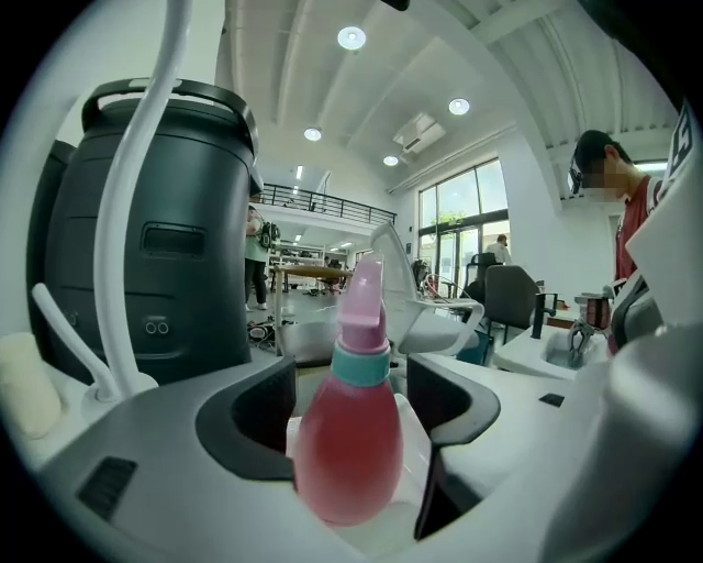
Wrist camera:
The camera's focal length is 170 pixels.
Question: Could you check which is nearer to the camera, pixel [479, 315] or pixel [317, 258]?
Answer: Pixel [479, 315]

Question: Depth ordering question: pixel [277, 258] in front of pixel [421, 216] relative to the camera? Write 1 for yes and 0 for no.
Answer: 1

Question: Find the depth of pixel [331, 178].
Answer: 544 centimetres

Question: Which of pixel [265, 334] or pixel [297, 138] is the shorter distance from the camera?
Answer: Pixel [265, 334]

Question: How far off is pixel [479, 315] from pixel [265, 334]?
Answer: 156 centimetres

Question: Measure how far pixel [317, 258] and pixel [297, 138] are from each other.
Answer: 418 centimetres

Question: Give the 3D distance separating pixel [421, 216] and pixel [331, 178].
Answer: 365 centimetres

